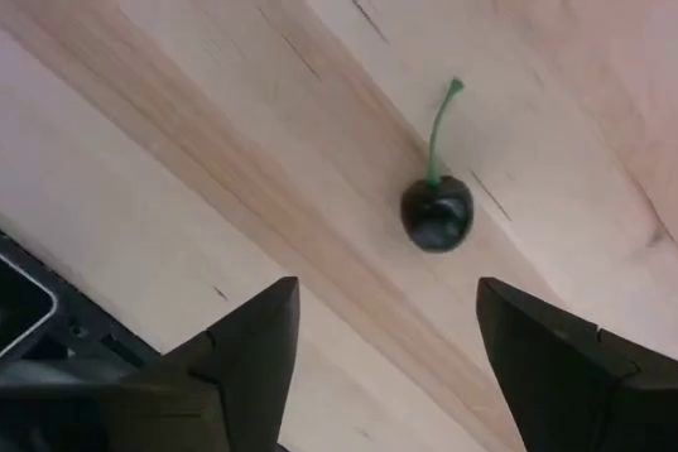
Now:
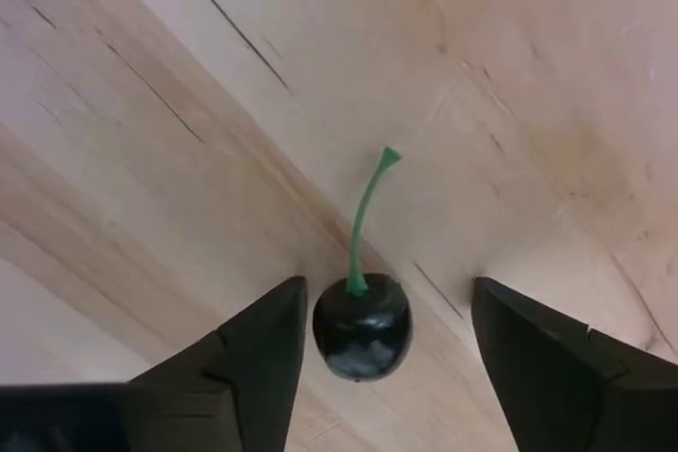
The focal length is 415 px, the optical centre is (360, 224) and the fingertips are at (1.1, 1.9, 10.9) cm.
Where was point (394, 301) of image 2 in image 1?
[462, 192]
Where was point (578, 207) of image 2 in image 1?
[597, 125]
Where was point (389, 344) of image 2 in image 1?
[456, 225]
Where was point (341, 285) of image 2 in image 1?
[420, 182]
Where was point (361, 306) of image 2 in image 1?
[439, 192]
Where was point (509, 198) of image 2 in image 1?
[545, 118]
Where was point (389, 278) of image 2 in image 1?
[455, 178]
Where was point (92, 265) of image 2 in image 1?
[234, 177]
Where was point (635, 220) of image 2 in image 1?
[641, 136]
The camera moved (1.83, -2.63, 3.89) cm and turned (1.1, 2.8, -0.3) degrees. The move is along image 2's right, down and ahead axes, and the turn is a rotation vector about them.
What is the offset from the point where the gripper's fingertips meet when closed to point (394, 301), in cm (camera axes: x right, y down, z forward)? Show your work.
Match in image 1: (462, 192)
Lens distortion: small
Corrected for the turn = (462, 192) rotated by (-1.1, -2.8, 0.3) degrees = (441, 201)
Parallax in y = 201 - 301 = -100 px
Pixels from centre = 201 - 224 = -23 px
Depth = (focal length * move down - pixels from centre * move ahead) / parallax = (415 * (-2.63) - (-23) * 3.89) / (-100) = (-1091.45 - (-89.47)) / (-100) = -1001.98 / (-100) = 10.0 cm
Right of the camera = (x - centre x) * depth / focal length = (394 - 360) * 10.0 / 415 = 0.8 cm
Down from the camera = (y - centre y) * depth / focal length = (301 - 224) * 10.0 / 415 = 1.9 cm
Offset = (right, down, depth) - fingertips = (0.8, 1.9, 10.0) - (1.1, 1.9, 10.9) = (-0.3, 0.0, -0.9) cm
Between the fingers? yes
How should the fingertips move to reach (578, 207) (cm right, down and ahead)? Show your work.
Match in image 1: (597, 125)
Lens distortion: small
Corrected for the turn = (597, 125) rotated by (-1.1, -2.8, 0.3) degrees = (570, 137)
Parallax in y = 137 - 207 = -70 px
Pixels from centre = 137 - 224 = -87 px
Depth = (focal length * move down - pixels from centre * move ahead) / parallax = (415 * (-2.63) - (-87) * 3.89) / (-70) = (-1091.45 - (-338.43)) / (-70) = -753.02 / (-70) = 10.8 cm
Right of the camera = (x - centre x) * depth / focal length = (578 - 360) * 10.8 / 415 = 5.7 cm
Down from the camera = (y - centre y) * depth / focal length = (207 - 224) * 10.8 / 415 = -0.4 cm
Offset = (right, down, depth) - fingertips = (5.7, -0.4, 10.8) - (1.1, 1.9, 10.9) = (4.6, -2.3, -0.1) cm
Between the fingers? no
